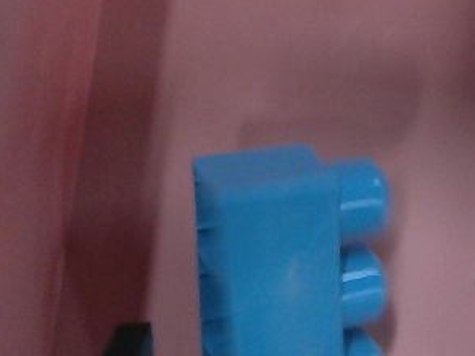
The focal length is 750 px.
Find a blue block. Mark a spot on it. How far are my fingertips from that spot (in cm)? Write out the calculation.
Where the fingertips would meet: pixel (353, 343), depth ≈ 16.0 cm
Blue block: pixel (289, 281), depth ≈ 22.9 cm
Ahead = object depth − fingertip depth = 22.9 − 16.0 = 6.9 cm
Right of the fingertips ≈ -1.4 cm
Down from the fingertips ≈ 0.6 cm
Straight-line distance = √(ahead² + right² + down²) = √(6.9² + (-1.4)² + 0.6²) = 7.1 cm
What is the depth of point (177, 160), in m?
0.272
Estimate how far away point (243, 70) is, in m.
0.276
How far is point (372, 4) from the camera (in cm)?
28.2
